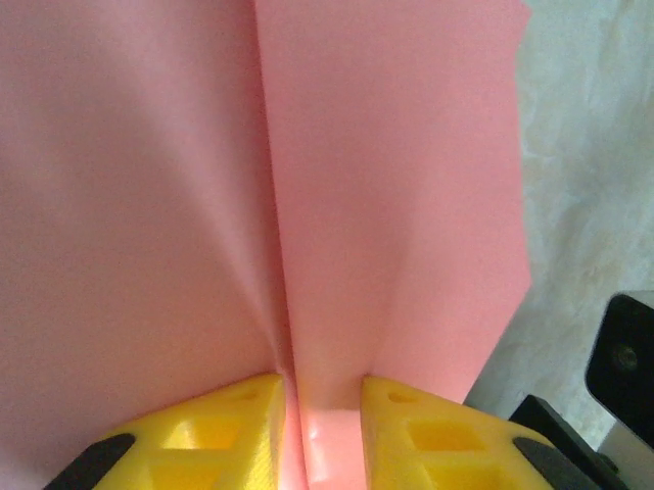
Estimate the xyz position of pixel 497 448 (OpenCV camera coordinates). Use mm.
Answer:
(27, 30, 60)

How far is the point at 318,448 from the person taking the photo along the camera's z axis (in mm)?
101

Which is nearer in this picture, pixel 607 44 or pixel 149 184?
pixel 149 184

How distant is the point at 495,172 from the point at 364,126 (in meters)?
0.054

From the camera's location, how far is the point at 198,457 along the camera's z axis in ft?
0.191

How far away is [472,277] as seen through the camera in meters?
0.128

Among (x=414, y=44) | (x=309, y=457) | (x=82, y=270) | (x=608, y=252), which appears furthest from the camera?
(x=608, y=252)

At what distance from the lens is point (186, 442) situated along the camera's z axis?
71mm

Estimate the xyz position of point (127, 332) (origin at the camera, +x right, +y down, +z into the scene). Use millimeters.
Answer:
(-33, 14, 69)

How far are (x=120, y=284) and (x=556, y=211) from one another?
0.149m

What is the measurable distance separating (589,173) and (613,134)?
1.8cm

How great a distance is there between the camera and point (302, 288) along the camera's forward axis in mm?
85

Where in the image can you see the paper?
(388, 184)

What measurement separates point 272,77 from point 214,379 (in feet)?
0.196

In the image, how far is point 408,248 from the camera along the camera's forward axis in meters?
0.100

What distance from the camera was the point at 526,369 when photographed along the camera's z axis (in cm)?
19.0

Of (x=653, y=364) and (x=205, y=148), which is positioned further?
(x=653, y=364)

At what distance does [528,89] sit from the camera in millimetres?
112
